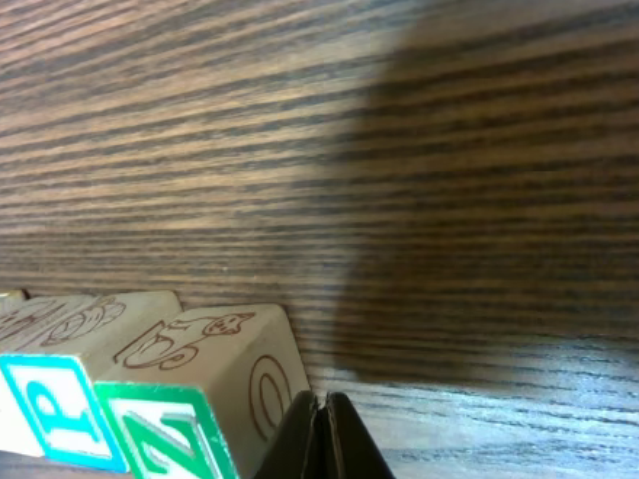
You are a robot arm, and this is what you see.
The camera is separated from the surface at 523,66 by 70 mm.
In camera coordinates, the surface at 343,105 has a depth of 83 mm.
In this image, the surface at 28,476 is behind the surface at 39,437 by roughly 83 mm.
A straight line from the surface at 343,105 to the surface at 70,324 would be 83 mm long.
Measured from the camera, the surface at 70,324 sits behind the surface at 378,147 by 29 mm.
